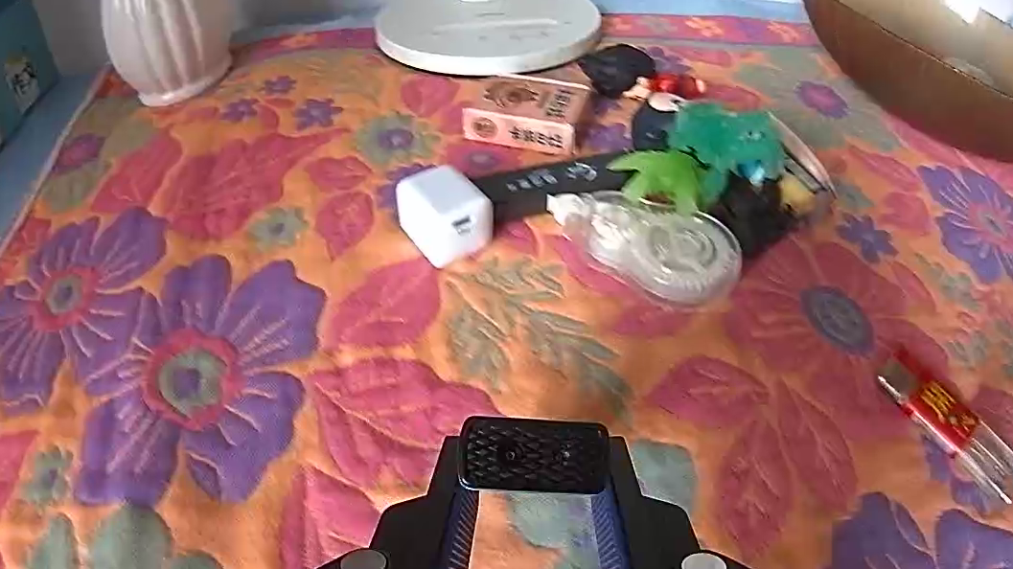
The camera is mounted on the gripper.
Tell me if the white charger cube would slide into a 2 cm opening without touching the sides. nope
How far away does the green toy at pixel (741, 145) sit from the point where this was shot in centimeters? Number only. 23
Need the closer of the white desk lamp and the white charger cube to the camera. white charger cube
